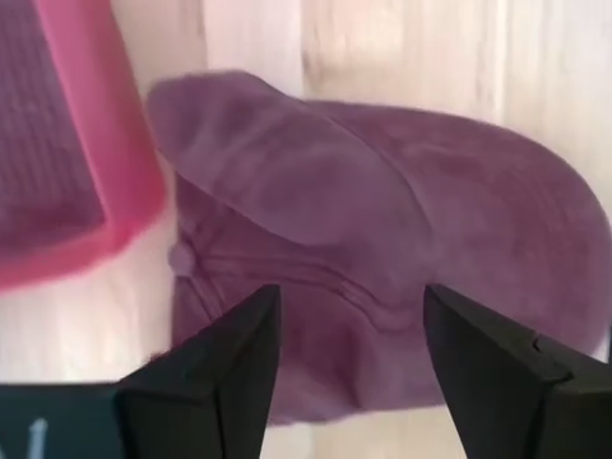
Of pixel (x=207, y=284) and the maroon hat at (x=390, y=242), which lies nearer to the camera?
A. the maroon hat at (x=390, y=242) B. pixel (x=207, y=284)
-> A
